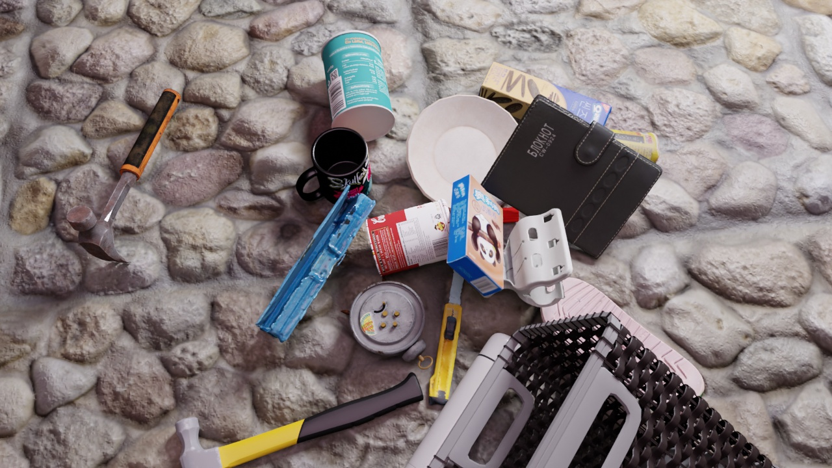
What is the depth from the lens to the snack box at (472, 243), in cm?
81.9
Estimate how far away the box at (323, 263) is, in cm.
83.6
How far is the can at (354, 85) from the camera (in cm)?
95.4
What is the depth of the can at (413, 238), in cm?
85.5
